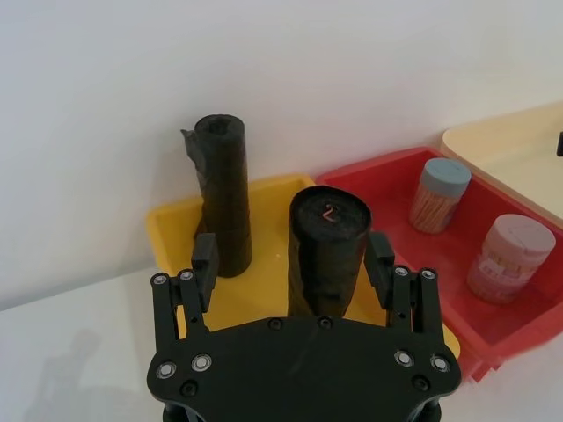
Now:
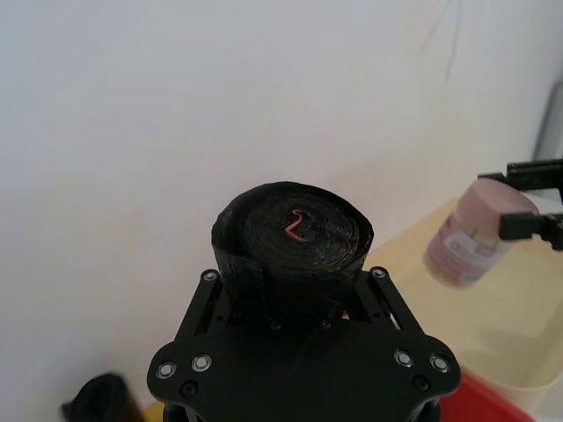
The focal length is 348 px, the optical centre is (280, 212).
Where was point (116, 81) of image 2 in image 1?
out of view
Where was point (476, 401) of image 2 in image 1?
[560, 244]
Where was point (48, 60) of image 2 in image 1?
out of view
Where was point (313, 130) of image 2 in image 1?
out of view
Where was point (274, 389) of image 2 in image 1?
on the gripper
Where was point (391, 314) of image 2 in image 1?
on the gripper
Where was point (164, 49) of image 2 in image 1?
out of view
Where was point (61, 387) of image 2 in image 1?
[191, 112]
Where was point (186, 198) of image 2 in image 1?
out of view
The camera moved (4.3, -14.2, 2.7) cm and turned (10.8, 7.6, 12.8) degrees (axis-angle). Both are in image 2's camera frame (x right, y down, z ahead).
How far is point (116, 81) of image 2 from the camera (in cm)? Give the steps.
In image 1: out of view, so can't triangulate
Estimated depth ≈ 22.6 cm
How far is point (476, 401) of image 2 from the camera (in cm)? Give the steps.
In image 1: (560, 244)
Lens distortion: small
With the camera's turn undone = (560, 244) rotated by (-10.8, -7.6, -12.8) degrees = (502, 251)
Shift in y = 251 − 401 = -150 px
Pixels from centre = 251 − 212 = 39 px
Depth = (focal length × move down − pixels from centre × move ahead) / shift = (348 × (-14.2) − 39 × 2.7) / (-150) = (-4941.6 − 105.3) / (-150) = -5046.9 / (-150) = 33.6 cm
